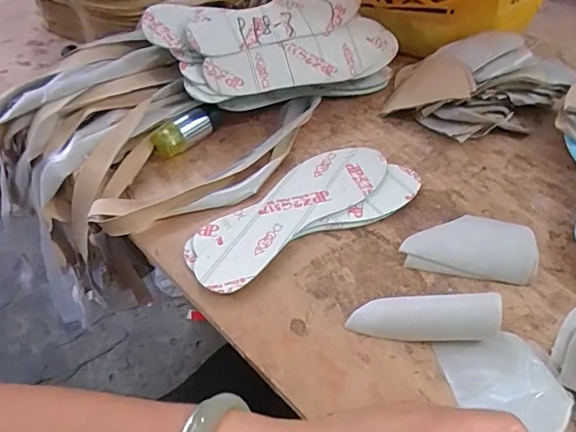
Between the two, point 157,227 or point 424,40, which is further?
point 424,40

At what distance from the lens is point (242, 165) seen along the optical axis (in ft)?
1.550

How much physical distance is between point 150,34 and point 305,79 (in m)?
0.172

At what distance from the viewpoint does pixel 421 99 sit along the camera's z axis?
0.524 m

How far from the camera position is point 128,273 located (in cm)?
52.0

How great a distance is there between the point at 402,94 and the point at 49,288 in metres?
1.049

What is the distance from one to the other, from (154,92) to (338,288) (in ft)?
0.975

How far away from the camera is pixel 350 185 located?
0.456 m

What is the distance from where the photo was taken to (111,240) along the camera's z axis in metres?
0.454

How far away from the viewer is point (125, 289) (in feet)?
1.852

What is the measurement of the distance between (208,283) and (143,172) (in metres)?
0.164

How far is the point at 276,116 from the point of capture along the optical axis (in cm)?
53.9

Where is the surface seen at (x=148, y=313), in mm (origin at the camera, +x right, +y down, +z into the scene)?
(-356, 249, 1182)

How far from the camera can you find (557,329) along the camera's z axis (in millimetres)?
365

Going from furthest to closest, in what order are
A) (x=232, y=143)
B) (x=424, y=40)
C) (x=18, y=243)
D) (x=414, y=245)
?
(x=18, y=243)
(x=424, y=40)
(x=232, y=143)
(x=414, y=245)

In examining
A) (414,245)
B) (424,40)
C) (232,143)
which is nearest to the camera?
(414,245)

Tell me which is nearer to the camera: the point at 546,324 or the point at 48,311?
the point at 546,324

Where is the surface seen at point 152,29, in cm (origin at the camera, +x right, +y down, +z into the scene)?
(-14.3, -19.7, 49.0)

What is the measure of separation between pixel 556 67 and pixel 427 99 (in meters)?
0.159

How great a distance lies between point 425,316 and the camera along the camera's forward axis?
0.358 m

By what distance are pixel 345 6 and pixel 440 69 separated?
0.137 m

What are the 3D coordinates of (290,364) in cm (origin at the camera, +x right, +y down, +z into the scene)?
(0.2, 11.0, 34.4)

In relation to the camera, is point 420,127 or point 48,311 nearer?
point 420,127
